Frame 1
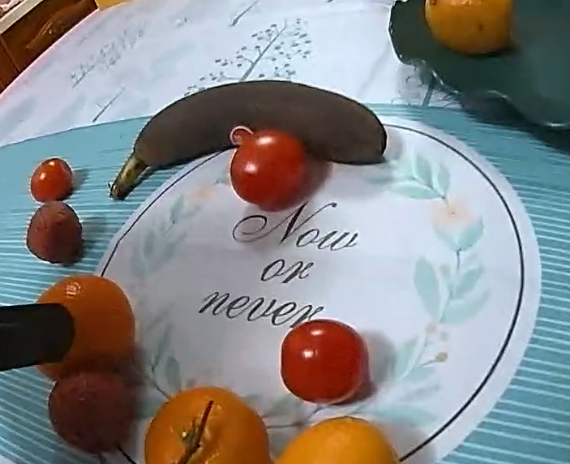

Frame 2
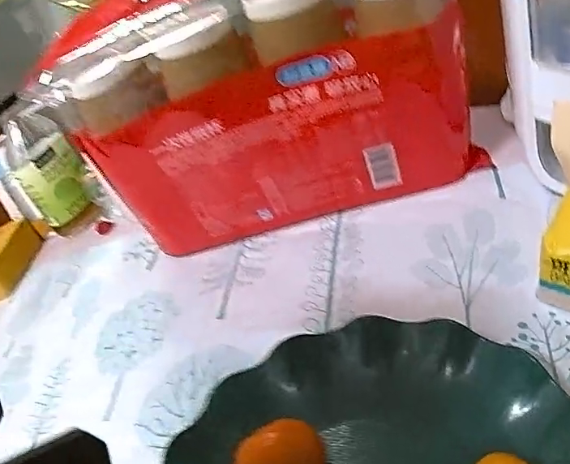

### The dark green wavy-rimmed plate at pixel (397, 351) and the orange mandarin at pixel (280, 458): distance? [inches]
3.5

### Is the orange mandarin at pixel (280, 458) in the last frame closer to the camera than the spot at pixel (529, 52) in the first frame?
yes

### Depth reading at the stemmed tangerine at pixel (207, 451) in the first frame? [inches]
5.0

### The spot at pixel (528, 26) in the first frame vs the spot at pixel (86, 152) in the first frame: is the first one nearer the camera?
yes

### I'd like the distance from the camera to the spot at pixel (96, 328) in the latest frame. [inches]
16.6

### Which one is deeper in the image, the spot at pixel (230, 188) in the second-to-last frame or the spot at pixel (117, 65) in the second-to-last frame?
spot at pixel (117, 65) in the second-to-last frame

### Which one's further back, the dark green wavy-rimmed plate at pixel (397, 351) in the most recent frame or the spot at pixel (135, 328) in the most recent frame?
spot at pixel (135, 328) in the most recent frame

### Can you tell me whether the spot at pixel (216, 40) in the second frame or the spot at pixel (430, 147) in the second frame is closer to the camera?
spot at pixel (216, 40) in the second frame

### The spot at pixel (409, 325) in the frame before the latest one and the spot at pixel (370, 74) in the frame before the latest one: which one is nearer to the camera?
spot at pixel (409, 325) in the frame before the latest one

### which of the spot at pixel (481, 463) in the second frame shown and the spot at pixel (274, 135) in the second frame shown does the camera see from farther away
spot at pixel (274, 135) in the second frame shown

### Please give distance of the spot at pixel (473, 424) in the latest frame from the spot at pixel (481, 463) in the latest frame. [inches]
1.4

